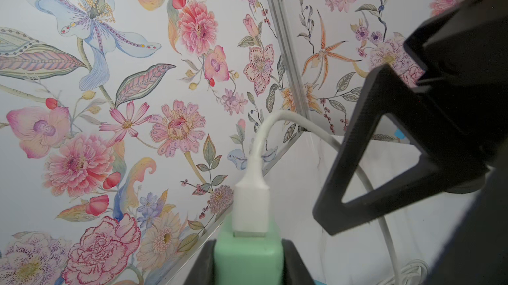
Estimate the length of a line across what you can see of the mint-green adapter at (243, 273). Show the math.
Real size ~ 2.3 cm
Edge pixels: (214, 273), (282, 273)
Size in the image = 282 - 214 = 68 px
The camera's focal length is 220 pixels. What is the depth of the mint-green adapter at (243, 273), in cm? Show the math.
Distance from the camera = focal length * real size / size in the image = 220 * 2.3 / 68 = 7.4 cm
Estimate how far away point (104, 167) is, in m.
0.48
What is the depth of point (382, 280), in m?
0.39
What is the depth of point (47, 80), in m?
0.41
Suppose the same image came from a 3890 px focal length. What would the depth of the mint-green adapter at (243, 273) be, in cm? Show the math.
Distance from the camera = focal length * real size / size in the image = 3890 * 2.3 / 68 = 131.6 cm
